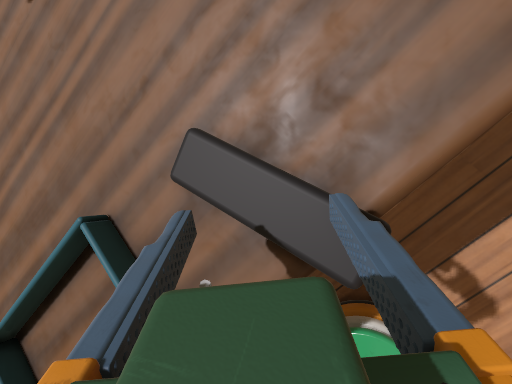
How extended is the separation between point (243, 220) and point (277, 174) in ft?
0.155

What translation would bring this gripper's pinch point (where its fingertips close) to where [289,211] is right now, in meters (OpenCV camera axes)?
(0.022, 0.001, 0.046)

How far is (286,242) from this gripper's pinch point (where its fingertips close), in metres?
0.057

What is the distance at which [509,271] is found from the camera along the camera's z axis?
0.863 metres

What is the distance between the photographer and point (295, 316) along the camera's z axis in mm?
41

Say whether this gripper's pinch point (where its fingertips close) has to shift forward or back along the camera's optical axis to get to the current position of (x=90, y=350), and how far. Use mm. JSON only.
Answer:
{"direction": "back", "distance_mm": 89}

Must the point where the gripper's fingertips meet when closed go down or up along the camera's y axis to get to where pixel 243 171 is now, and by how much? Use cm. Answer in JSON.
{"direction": "up", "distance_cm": 3.0}

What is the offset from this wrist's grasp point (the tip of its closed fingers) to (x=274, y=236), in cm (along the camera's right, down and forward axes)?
(1.1, 2.1, 5.1)

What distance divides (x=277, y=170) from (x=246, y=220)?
0.048 meters

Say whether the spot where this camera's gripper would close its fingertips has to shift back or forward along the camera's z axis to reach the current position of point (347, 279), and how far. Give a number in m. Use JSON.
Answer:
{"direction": "forward", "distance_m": 0.029}

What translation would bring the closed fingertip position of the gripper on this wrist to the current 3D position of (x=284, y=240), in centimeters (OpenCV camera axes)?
(1.9, 2.4, 4.8)

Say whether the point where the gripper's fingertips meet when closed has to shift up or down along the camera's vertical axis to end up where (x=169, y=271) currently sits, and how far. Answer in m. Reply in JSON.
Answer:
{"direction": "down", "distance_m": 0.021}

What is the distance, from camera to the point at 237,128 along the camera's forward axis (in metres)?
0.254

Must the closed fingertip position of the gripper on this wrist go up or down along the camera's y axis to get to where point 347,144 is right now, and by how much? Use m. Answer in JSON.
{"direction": "up", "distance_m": 0.050}

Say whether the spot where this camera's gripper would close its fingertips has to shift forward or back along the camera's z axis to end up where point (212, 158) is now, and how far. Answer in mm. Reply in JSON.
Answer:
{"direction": "forward", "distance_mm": 73}

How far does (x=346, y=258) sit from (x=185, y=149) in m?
0.162

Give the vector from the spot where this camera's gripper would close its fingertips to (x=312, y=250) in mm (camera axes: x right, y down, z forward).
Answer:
(38, 29, 39)

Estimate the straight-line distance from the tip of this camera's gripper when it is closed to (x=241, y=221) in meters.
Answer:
0.067

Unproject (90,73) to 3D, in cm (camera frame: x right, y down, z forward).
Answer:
(-19.5, -13.9, 33.1)

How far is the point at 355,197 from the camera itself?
21.4 centimetres
